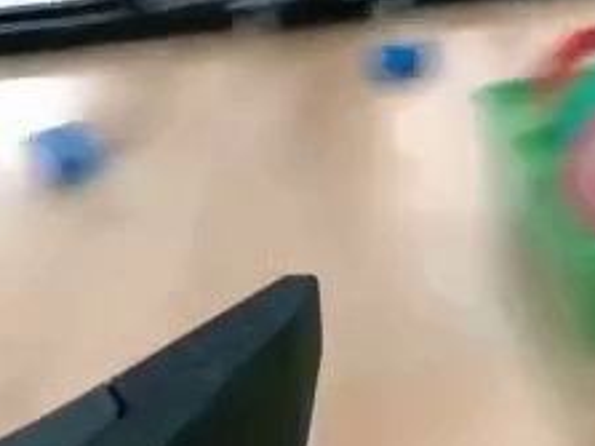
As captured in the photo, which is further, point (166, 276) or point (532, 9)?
point (532, 9)

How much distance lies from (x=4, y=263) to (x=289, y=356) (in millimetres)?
384

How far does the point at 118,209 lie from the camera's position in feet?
1.574

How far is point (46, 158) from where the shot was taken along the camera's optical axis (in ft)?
1.684

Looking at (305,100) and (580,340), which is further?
(305,100)

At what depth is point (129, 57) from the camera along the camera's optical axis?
0.690 m

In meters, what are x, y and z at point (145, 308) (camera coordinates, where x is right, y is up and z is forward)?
(-0.063, -0.036, 0.398)

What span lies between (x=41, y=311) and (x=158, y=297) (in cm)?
5.1

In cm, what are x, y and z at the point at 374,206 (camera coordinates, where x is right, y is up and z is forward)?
(4.0, 0.8, 44.0)

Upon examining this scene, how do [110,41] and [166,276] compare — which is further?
[110,41]

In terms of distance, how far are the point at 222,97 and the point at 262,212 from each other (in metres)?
0.163

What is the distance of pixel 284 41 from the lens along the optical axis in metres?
0.674

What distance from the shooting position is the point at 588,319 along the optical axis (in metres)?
0.312

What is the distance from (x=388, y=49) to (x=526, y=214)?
9.70 inches

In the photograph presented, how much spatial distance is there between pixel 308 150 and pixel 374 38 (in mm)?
186

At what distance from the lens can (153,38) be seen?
721 mm

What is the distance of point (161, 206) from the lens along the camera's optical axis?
475 mm

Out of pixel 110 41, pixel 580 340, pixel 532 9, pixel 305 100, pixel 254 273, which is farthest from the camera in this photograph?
pixel 110 41

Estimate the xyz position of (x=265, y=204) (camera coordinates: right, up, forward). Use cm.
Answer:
(-1.4, 1.0, 46.0)

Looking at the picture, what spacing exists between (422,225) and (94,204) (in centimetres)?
18.2

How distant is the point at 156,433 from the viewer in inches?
2.74

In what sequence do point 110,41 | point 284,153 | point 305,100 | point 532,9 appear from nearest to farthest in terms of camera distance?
point 284,153 → point 305,100 → point 532,9 → point 110,41

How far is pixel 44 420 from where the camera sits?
0.242 feet
